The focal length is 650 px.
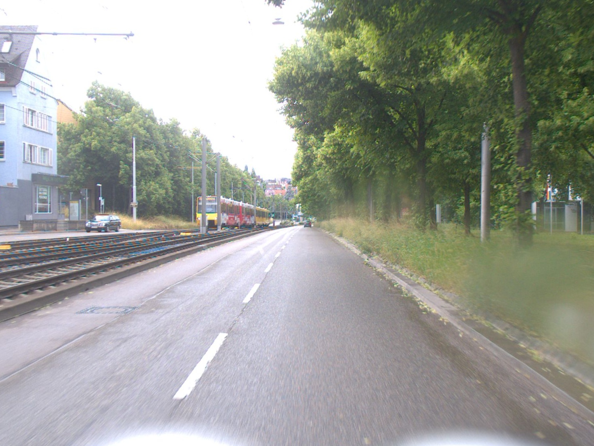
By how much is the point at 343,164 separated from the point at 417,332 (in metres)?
40.2

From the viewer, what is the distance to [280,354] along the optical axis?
7.25 m

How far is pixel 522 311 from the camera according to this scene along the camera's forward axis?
7.32 m

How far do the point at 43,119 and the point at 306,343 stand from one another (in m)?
60.5

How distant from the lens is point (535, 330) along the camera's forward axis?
7380mm

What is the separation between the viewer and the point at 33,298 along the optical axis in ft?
34.3

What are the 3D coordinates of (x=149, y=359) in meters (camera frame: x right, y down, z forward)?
(-1.55, 1.37, 7.01)

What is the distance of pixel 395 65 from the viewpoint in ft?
48.3

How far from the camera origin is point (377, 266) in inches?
775

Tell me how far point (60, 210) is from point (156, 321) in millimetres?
60832

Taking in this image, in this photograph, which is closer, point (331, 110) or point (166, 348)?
point (166, 348)

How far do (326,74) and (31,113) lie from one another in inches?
1883

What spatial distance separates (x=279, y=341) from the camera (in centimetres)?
808

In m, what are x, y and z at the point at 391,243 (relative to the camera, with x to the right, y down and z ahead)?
(2.74, 0.57, 18.88)

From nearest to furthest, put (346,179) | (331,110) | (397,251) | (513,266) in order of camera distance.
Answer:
(513,266)
(397,251)
(331,110)
(346,179)

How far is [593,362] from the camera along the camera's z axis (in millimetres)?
5637

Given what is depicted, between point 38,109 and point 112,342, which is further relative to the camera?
point 38,109

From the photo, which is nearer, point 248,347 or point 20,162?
point 248,347

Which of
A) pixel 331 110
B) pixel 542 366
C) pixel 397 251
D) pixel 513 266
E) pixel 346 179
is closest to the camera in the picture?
pixel 542 366

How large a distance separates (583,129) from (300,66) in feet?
27.6

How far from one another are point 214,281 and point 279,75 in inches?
298

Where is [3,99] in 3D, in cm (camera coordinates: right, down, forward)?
(-2507, -1009, 5696)

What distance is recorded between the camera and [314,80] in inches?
770
